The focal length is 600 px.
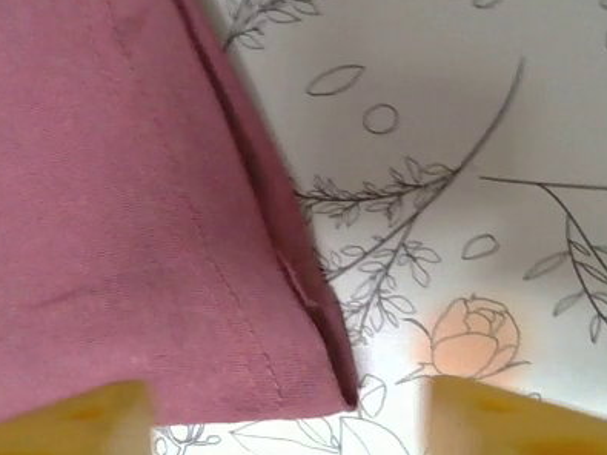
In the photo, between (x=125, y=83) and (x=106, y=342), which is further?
(x=106, y=342)

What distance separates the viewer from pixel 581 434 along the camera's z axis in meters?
0.07

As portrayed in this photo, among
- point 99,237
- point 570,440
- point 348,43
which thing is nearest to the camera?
point 570,440

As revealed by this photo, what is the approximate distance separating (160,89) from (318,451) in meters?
0.09

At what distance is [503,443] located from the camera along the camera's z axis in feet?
0.23

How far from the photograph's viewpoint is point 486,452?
0.07 meters

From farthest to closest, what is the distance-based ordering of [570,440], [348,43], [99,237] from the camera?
1. [99,237]
2. [348,43]
3. [570,440]

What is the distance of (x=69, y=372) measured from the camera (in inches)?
5.82

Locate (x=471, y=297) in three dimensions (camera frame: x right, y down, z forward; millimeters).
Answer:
(32, 13, 117)

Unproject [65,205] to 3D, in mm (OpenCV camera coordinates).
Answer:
(-54, -5, 133)

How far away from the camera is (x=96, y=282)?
0.450 ft

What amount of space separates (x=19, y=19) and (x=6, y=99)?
1.8cm

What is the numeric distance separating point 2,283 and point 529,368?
0.396 feet

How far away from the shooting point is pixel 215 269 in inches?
5.08

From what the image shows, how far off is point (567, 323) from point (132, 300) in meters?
0.09

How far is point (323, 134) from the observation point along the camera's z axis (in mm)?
114

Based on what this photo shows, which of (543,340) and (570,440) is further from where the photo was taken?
(543,340)

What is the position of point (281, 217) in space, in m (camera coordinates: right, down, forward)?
(-0.004, -0.002, 0.122)

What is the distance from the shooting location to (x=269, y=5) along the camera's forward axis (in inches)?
4.30

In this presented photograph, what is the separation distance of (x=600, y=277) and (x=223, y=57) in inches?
3.17

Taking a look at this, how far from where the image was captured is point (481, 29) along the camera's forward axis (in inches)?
4.01

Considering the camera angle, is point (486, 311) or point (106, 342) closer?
point (486, 311)

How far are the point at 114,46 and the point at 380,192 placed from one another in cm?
6.1
